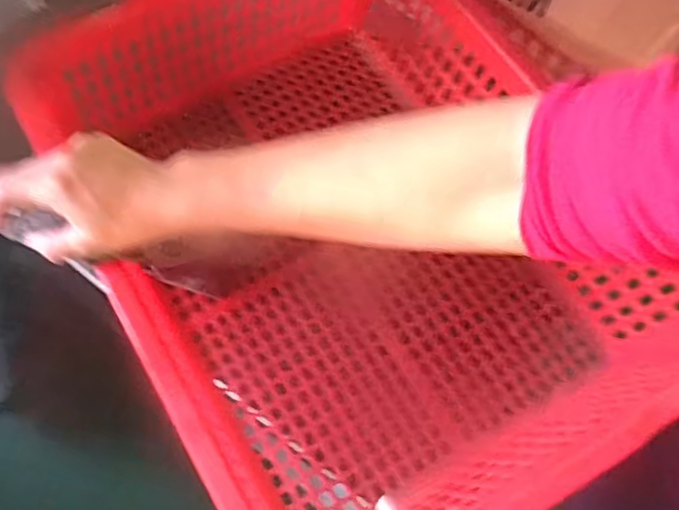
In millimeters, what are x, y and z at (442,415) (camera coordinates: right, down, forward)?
(78, 130, 527)

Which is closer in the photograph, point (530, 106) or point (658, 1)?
point (530, 106)

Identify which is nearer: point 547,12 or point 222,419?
point 222,419

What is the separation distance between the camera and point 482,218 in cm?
35.1

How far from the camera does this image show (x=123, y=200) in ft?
1.219

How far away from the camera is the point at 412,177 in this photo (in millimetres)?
344

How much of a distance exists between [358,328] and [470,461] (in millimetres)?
134

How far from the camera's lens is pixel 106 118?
0.537 meters

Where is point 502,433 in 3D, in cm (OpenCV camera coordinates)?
(12.2, 14.0, 51.6)

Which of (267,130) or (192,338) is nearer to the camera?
(192,338)

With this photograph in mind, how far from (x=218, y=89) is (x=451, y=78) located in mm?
220

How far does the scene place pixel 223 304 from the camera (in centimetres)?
53.2

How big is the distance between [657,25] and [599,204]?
1.084ft

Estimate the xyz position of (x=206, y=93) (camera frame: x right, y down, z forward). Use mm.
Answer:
(-134, -158, 604)

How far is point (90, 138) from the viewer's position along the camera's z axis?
0.393 meters

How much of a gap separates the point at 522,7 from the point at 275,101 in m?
0.231

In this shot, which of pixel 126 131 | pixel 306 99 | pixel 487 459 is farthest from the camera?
pixel 306 99

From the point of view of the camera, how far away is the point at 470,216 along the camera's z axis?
13.82 inches

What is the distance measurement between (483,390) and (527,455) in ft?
0.282

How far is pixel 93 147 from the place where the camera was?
389 mm

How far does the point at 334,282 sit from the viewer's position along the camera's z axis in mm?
557

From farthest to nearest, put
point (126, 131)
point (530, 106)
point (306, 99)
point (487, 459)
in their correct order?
1. point (306, 99)
2. point (126, 131)
3. point (487, 459)
4. point (530, 106)

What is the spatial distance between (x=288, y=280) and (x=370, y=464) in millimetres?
166
